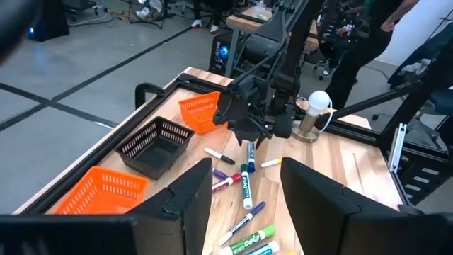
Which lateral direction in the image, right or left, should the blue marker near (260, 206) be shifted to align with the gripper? left
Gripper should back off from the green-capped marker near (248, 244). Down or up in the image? up
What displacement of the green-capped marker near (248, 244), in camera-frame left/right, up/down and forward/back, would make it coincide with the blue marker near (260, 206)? right 3.2 cm / up 4.3 cm / forward 7.6 cm
